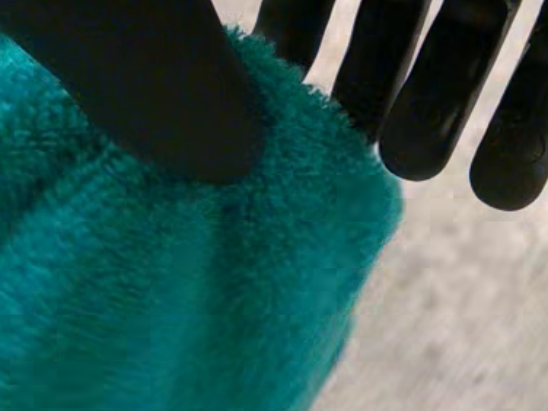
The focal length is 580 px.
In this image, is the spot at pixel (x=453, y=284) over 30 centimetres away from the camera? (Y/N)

Y

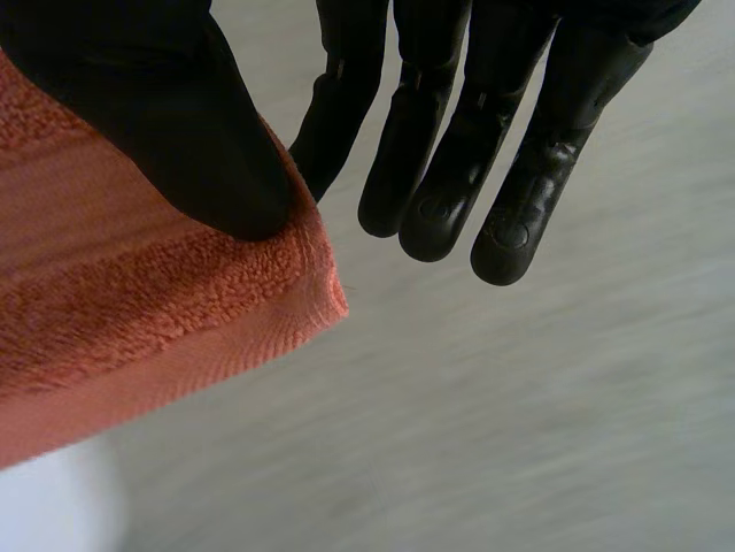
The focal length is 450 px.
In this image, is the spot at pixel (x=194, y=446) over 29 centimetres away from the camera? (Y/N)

Y

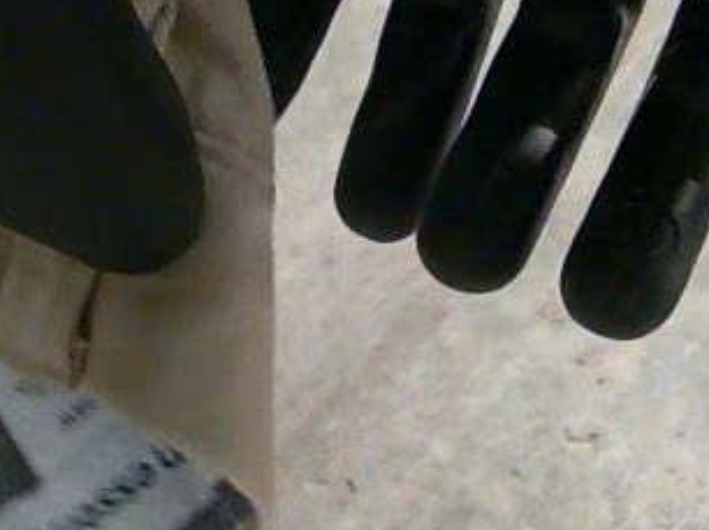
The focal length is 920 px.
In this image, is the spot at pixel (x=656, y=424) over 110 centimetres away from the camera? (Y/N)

N

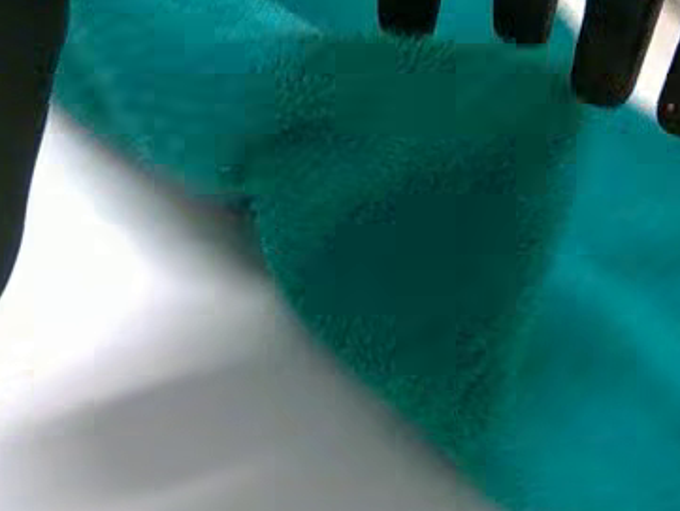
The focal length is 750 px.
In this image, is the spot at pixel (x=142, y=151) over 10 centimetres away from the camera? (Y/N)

Y

